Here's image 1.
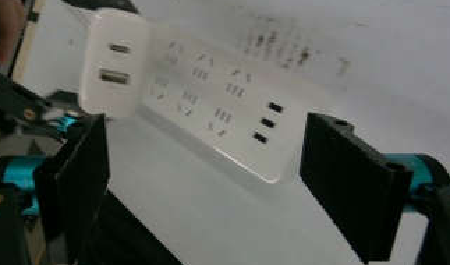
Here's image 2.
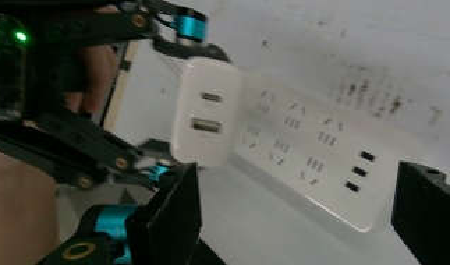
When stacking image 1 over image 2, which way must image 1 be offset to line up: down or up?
Down.
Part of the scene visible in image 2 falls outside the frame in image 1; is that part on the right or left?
Left.
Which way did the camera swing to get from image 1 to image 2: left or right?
Left.
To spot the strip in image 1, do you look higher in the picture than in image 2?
Yes.
